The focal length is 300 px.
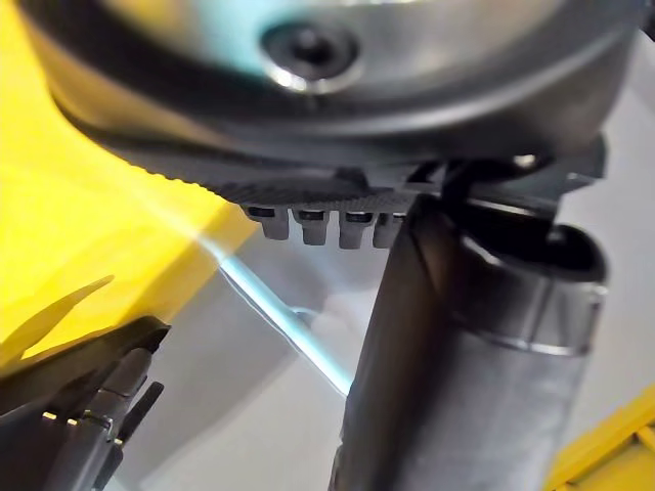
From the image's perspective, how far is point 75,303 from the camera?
0.748ft

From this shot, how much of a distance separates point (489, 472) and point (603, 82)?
2.53 inches

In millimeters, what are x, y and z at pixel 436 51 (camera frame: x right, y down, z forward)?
(13, -29, 42)

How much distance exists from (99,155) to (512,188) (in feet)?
0.59

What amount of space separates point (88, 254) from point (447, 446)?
0.777 feet

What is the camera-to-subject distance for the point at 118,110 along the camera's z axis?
48mm

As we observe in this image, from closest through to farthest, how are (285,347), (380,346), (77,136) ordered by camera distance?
(380,346)
(77,136)
(285,347)

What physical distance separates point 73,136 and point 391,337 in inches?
6.13

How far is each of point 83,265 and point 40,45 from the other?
8.16 inches

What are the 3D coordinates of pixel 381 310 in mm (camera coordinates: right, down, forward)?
(9, 10, 66)

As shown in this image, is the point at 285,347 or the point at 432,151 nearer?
the point at 432,151

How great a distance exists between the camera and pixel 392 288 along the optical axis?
62 mm

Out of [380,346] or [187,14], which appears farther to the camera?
[380,346]

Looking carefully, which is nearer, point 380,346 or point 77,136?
point 380,346

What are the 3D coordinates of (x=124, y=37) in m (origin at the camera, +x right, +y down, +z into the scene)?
(-0.030, -0.031, 0.041)

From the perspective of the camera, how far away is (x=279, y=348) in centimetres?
60.5

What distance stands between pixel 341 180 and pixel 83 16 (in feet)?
0.14

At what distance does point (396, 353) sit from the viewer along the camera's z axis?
58 mm

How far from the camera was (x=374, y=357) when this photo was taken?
0.07 m

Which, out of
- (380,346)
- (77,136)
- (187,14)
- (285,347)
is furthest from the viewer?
(285,347)

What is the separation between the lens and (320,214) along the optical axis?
0.457 feet

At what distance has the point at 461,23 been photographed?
4.0 cm

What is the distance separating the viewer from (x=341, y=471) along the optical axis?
79 millimetres
